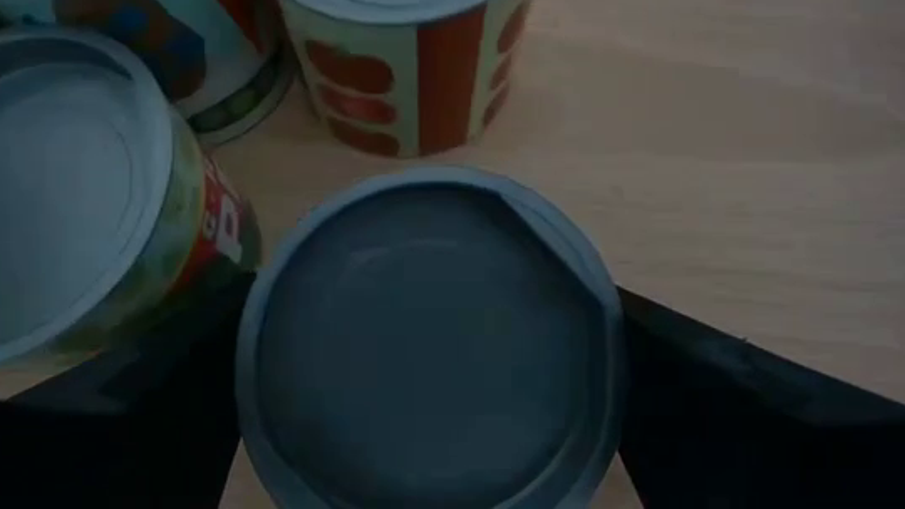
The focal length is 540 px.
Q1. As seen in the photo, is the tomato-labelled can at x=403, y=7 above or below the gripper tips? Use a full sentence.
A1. The tomato-labelled can at x=403, y=7 appears above the gripper tips in the photo.

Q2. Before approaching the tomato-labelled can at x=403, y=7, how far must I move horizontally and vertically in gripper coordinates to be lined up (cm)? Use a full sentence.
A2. The in-plane displacement from the gripper axis to the tomato-labelled can at x=403, y=7 amounts to 0.6 centimeters to the left and 5.7 centimeters up.

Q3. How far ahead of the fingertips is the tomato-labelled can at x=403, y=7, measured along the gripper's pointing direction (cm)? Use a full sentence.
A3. To be level with the tomato-labelled can at x=403, y=7, the gripper must still advance 1.4 centimeters.

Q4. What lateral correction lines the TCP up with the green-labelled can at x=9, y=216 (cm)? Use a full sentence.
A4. With respect to the gripper tips, the lateral displacement of the green-labelled can at x=9, y=216 is 7.9 centimeters to the left.

